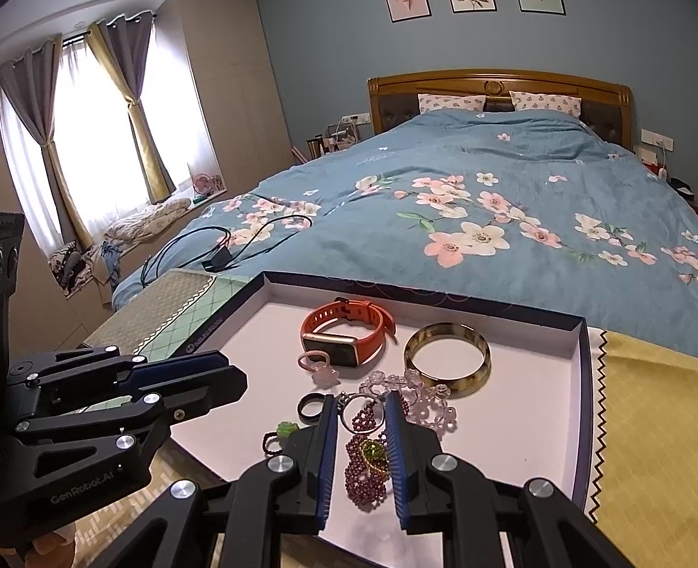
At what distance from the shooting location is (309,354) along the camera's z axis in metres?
0.231

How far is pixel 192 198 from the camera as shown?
221.3 cm

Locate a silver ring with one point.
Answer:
[352, 408]

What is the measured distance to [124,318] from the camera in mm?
384

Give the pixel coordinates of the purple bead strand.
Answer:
[361, 468]

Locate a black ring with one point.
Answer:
[312, 409]

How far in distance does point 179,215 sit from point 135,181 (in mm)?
562

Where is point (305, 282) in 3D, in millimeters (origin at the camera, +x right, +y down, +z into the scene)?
(-41, -2, 301)

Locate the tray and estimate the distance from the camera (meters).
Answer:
(513, 434), 0.154 meters

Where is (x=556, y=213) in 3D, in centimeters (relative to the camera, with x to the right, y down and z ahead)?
(46.9, -17.7, 60.8)

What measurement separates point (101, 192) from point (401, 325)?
2.532 meters

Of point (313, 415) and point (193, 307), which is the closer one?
point (313, 415)

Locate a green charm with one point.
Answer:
(285, 431)

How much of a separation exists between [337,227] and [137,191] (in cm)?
230.4

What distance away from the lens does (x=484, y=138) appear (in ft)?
4.008

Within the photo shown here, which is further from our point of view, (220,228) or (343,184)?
(343,184)

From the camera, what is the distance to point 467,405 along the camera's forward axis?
180 millimetres

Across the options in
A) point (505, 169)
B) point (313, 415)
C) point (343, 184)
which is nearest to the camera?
point (313, 415)

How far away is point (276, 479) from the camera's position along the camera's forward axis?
0.067 m

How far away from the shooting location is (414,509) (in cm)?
6.0

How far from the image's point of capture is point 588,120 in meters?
1.291

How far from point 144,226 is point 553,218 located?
2.218 meters
